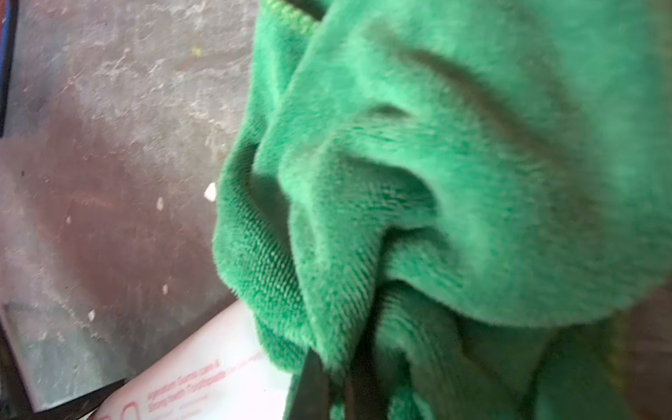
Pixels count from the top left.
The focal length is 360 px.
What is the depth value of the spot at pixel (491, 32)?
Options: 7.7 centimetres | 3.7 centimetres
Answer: 7.7 centimetres
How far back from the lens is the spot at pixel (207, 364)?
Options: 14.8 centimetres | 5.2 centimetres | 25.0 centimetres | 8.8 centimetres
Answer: 14.8 centimetres
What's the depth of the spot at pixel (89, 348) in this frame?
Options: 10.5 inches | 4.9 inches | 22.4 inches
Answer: 10.5 inches
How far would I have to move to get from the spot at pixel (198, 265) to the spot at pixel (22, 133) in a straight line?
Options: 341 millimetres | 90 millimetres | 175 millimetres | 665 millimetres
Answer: 341 millimetres
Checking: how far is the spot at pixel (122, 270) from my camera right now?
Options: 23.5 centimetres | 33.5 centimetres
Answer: 23.5 centimetres
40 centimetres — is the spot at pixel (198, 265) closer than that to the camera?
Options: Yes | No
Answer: Yes
